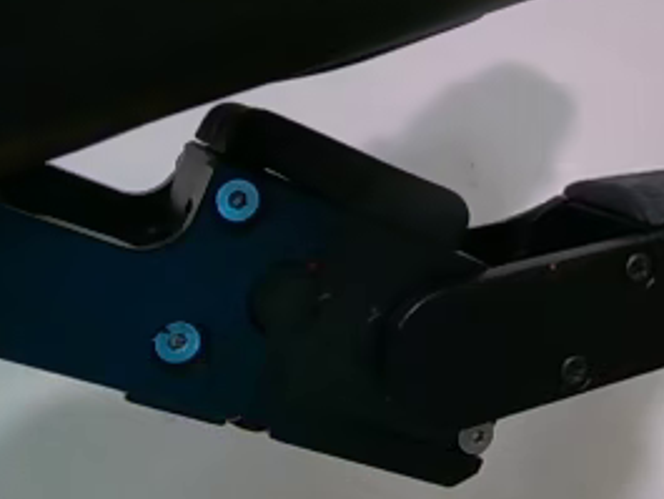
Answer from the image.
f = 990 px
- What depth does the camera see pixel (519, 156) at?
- Approx. 0.337 meters.
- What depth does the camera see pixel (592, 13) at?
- Approx. 0.384 meters.
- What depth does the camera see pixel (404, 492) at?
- Approx. 0.270 meters.
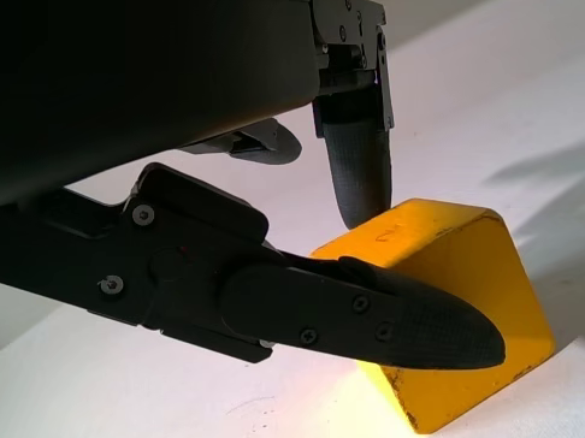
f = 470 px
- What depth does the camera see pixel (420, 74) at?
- Approx. 0.610 meters.
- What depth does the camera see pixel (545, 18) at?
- Approx. 0.552 meters.
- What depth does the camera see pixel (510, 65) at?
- Approx. 0.575 meters.
